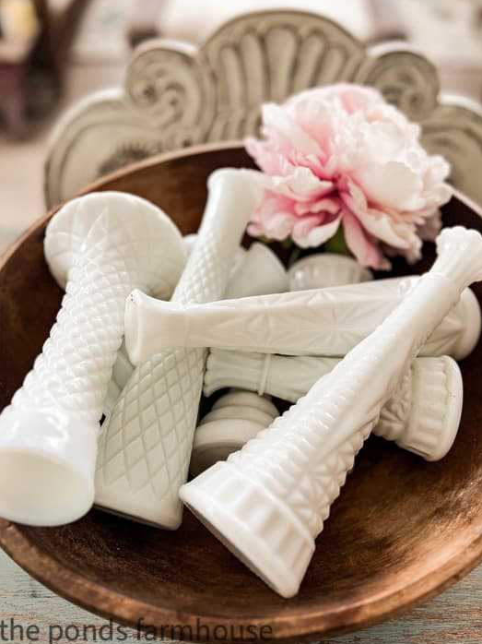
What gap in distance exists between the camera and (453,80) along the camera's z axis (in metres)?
2.29

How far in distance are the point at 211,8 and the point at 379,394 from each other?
1.76m

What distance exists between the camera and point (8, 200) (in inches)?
69.6

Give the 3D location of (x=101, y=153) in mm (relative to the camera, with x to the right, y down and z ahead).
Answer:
(-176, -213, 843)

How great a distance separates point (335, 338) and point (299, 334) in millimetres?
25

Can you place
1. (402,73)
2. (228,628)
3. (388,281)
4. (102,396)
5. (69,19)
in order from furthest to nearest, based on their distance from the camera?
(69,19) → (402,73) → (388,281) → (102,396) → (228,628)

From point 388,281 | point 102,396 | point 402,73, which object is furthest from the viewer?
point 402,73

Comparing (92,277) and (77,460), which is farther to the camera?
(92,277)

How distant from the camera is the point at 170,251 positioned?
48 centimetres

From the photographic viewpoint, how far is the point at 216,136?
844 millimetres

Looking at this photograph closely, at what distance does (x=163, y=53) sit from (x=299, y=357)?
489 millimetres

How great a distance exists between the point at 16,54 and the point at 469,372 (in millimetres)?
1770

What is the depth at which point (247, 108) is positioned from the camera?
84 cm

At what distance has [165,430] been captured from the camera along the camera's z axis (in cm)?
39

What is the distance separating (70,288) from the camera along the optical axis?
43 cm

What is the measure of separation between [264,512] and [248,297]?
6.1 inches

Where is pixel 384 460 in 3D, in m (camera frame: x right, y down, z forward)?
(0.10, 0.09, 0.44)

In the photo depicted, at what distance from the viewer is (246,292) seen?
492mm

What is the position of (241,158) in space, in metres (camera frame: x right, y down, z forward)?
(0.00, -0.15, 0.60)

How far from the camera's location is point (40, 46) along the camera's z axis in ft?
7.03

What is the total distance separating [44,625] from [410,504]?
23 cm

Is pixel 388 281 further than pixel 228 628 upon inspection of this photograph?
Yes

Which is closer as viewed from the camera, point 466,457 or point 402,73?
point 466,457
